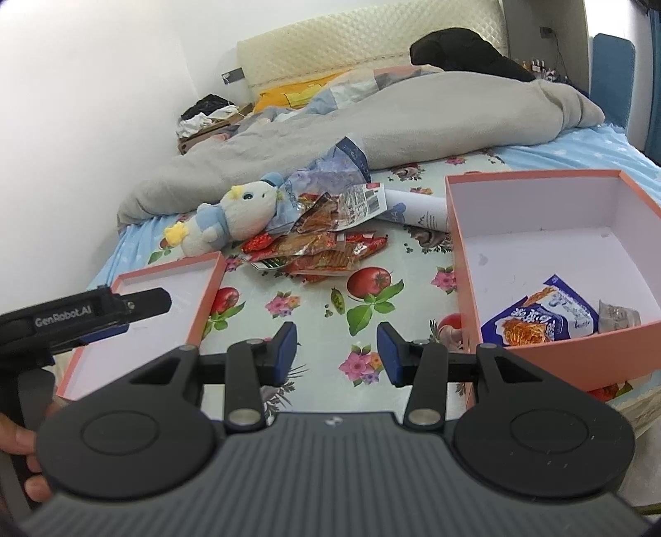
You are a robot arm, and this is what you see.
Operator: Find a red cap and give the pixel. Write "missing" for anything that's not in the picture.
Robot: missing
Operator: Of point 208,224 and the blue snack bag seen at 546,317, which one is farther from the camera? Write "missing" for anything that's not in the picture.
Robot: The farther one is point 208,224.
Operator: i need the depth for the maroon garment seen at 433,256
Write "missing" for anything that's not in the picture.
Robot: missing
